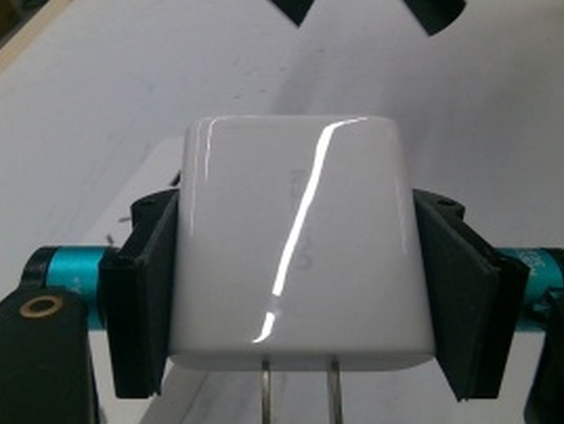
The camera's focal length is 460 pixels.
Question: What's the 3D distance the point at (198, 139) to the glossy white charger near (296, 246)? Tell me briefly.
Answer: Roughly 34mm in a straight line.

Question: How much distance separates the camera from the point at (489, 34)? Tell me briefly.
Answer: It's about 327mm away.

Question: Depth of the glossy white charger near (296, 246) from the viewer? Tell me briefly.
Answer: Roughly 91mm.

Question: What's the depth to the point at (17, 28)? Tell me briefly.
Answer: Looks like 2494mm.

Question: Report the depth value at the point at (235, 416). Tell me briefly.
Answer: I'd say 188mm.

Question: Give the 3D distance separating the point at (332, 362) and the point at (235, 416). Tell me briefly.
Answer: The distance is about 121mm.

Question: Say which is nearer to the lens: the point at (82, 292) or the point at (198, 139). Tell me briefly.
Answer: The point at (82, 292), I think.

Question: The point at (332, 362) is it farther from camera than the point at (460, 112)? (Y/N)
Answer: N

